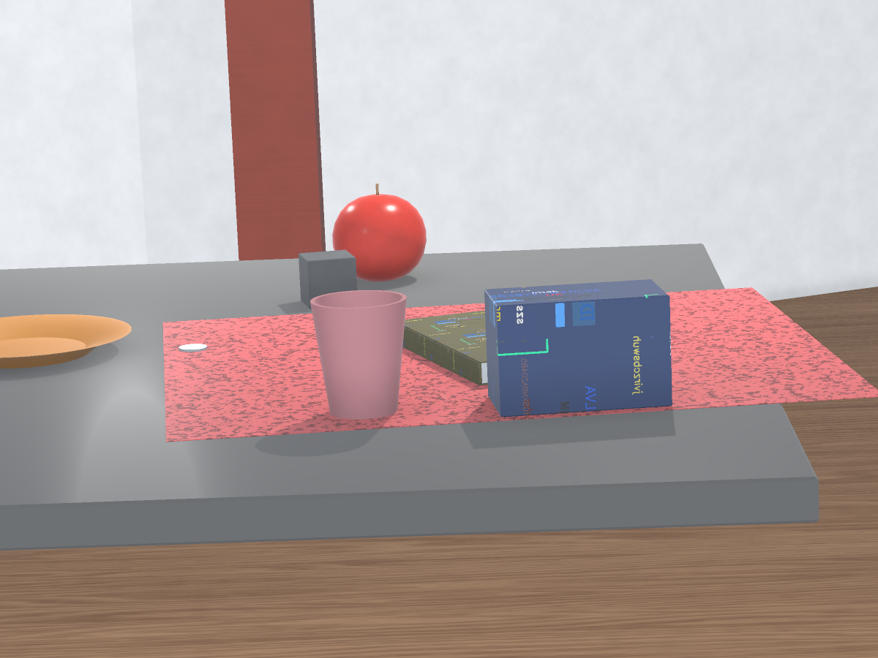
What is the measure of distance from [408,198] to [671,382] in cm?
318.9

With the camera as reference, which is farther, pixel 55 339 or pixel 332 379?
pixel 55 339

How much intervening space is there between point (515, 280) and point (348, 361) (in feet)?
1.755

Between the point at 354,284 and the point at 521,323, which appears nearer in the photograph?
the point at 521,323

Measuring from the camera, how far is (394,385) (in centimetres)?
189.1

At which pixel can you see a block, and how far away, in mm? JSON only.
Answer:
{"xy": [326, 273], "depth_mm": 2290}

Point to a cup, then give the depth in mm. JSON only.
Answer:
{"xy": [361, 350], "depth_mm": 1869}

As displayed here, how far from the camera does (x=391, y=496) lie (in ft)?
5.545

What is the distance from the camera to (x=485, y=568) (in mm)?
3669

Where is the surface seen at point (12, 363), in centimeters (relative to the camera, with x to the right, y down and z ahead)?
(-33.0, 2.7, 209.6)

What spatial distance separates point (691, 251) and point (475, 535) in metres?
1.394

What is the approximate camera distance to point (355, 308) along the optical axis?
186.0cm

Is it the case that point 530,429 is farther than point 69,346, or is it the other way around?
point 69,346

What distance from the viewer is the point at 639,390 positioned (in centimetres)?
188.1

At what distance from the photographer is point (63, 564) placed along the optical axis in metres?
3.772

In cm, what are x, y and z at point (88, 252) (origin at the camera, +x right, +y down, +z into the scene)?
(-62.0, -13.5, 480.2)

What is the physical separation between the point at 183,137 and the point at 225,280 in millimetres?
2430

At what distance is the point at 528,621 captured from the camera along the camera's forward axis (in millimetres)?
3429

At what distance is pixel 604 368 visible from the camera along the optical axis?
1.875 metres
